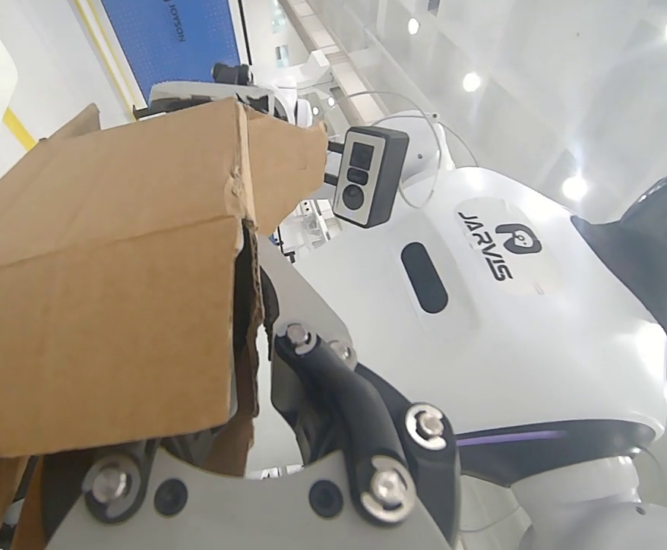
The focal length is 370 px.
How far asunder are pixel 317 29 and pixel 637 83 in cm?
464.1

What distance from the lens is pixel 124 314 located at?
66mm

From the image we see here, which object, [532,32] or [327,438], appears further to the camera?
[532,32]

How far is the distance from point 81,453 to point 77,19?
314.4cm

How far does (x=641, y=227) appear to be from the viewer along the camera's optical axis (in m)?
0.403

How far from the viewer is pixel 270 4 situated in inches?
219.65

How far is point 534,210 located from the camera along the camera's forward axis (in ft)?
1.154

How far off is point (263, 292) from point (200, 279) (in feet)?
0.132

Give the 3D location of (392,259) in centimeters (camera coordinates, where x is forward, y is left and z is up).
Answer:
(36.1, -5.4, 1.5)

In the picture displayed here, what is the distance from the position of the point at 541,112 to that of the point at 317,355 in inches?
208.64

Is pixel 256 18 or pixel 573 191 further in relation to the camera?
pixel 256 18

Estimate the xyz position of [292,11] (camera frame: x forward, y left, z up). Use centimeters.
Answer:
(583.9, 64.0, 455.7)

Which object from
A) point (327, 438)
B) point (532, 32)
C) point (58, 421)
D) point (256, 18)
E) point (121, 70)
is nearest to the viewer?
point (58, 421)

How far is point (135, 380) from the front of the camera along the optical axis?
0.061 meters

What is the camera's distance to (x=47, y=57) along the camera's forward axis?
1557mm

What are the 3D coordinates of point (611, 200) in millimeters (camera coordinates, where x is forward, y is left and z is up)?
(4346, -2945, 807)

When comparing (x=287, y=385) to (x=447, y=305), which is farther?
(x=447, y=305)

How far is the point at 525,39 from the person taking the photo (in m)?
4.246

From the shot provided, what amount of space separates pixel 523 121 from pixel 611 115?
3.030 ft

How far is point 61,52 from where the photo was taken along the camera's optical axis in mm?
1727

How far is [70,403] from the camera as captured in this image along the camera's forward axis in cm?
5.8

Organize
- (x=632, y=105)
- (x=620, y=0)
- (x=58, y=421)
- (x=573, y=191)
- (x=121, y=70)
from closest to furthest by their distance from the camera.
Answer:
(x=58, y=421), (x=121, y=70), (x=620, y=0), (x=632, y=105), (x=573, y=191)

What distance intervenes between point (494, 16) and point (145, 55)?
4072mm
